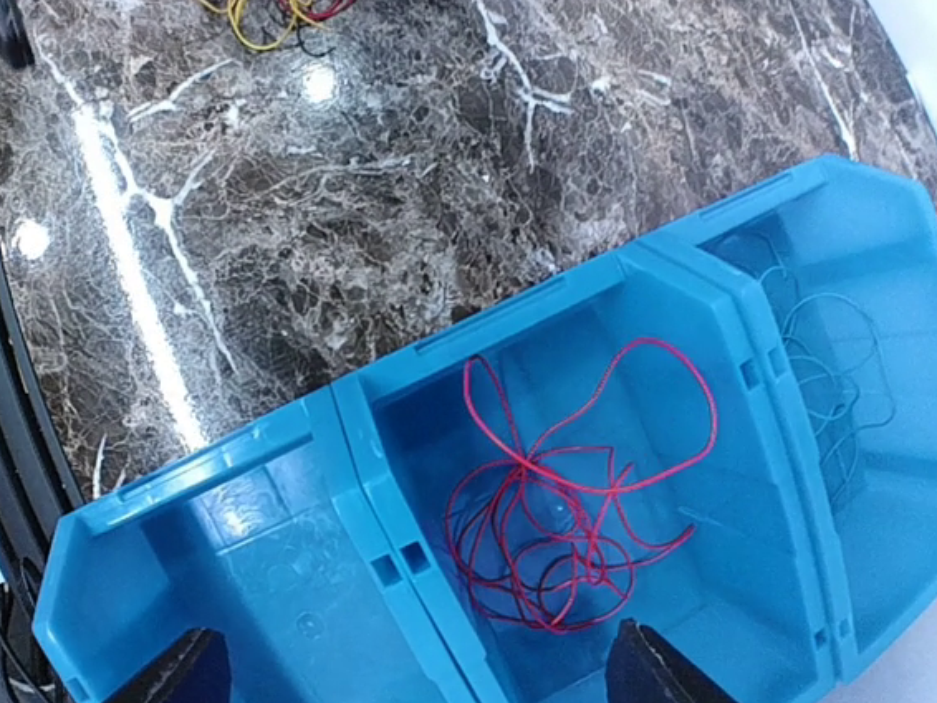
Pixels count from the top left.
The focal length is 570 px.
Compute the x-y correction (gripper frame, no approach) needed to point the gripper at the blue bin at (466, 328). right: 0.020 m and up: 0.001 m
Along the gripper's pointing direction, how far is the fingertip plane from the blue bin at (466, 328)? 0.166 m
